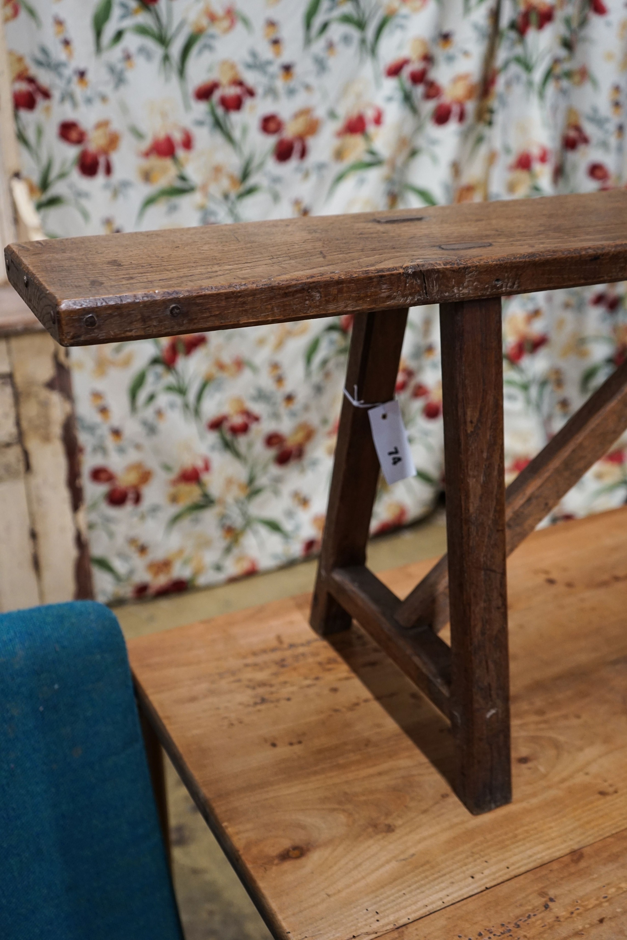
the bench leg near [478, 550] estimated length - 41.0 centimetres
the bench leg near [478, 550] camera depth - 108.7 centimetres
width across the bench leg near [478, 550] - 4.2 centimetres
